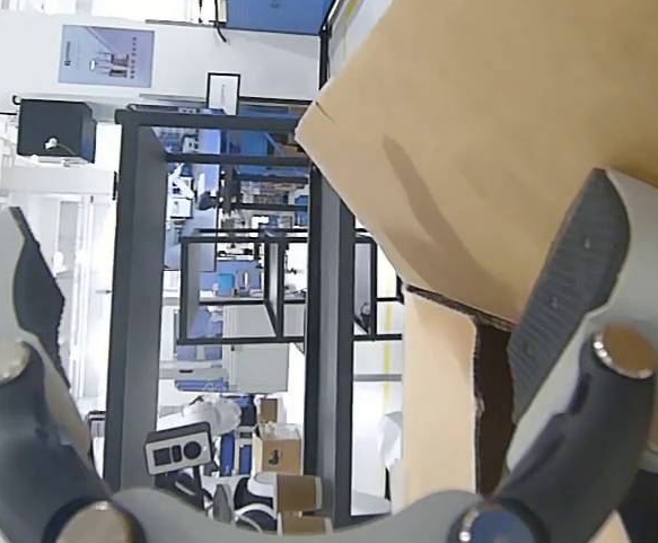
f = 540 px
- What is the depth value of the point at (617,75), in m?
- approx. 0.090 m
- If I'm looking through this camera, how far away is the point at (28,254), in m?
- approx. 0.101 m
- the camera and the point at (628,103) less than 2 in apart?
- nope
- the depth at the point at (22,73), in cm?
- approx. 334.2 cm
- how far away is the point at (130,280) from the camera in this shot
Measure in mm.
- approx. 793 mm
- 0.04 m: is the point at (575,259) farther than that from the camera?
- yep
